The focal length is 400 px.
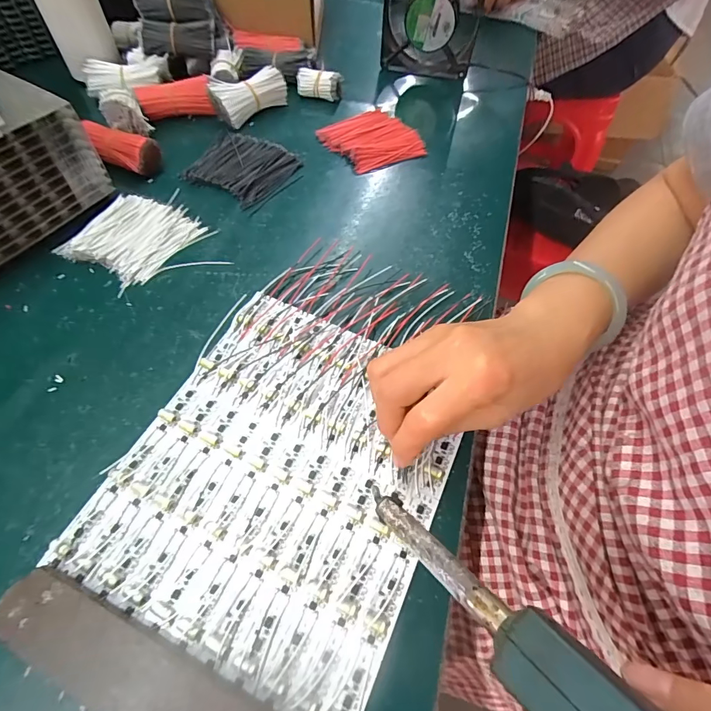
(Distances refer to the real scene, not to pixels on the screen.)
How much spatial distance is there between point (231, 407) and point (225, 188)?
0.249 metres

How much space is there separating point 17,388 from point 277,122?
1.286ft

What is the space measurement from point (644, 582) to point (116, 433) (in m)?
0.346

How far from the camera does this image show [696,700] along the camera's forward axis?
15.3 cm

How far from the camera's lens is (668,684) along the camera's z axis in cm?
16.0

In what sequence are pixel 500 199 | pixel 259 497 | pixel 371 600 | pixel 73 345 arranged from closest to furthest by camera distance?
pixel 371 600, pixel 259 497, pixel 73 345, pixel 500 199

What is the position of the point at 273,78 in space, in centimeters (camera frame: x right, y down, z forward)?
(-9.5, -32.4, 47.2)

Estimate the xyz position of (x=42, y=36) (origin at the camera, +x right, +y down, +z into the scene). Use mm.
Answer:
(-407, -415, 526)

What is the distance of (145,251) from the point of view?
36.2cm

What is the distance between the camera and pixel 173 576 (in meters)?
0.230

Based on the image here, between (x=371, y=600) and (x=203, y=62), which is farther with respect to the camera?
(x=203, y=62)

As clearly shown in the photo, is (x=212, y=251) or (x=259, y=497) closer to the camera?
(x=259, y=497)

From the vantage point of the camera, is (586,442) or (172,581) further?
(586,442)

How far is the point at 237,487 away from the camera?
0.849ft

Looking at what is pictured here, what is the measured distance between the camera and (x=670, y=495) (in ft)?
0.678

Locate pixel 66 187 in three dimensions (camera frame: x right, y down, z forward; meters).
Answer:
(-0.259, -0.150, 0.362)

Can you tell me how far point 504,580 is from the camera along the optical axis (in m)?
0.309

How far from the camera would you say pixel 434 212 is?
15.99 inches

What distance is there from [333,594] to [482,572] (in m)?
0.141

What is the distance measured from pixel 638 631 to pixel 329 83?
589 mm

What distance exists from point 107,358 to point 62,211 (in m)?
0.167

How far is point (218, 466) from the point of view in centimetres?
26.5

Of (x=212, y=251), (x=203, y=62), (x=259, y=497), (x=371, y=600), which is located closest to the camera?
(x=371, y=600)
